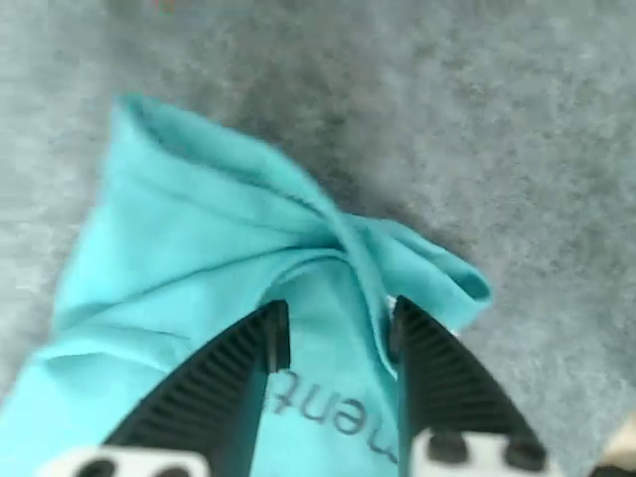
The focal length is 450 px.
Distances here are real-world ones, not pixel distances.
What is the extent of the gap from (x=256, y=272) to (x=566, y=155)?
11.8 cm

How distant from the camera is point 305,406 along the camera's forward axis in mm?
154

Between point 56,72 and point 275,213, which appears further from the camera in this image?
point 56,72

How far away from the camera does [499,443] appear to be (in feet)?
0.25

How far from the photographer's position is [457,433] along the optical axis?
0.251 ft

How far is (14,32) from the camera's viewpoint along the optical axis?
159 millimetres

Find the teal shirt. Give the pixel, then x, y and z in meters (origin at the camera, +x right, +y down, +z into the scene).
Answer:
[178,259], at (-0.043, 0.006, 0.139)

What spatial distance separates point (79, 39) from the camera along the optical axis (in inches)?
6.27

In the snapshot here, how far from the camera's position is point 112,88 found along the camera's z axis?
0.16 metres

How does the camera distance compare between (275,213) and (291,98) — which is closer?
(275,213)

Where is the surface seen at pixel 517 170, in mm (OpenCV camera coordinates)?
(73, -25, 164)

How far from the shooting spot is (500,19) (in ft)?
0.50

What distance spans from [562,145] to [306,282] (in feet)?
0.34

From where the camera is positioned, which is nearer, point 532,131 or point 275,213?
point 275,213

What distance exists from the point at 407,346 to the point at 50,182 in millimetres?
148

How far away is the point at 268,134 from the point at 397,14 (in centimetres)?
6.0

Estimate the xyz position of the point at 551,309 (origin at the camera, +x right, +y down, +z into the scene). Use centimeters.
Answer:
(9.1, 2.7, 17.5)

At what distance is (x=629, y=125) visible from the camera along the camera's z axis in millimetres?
159
